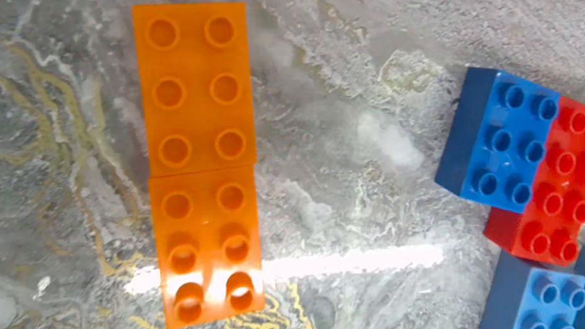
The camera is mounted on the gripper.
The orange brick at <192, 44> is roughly 3.0 centimetres across.
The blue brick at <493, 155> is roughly 3.6 centimetres across.
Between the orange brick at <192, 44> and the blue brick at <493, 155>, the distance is 11.4 centimetres.
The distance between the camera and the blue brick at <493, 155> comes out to 16.4 centimetres.
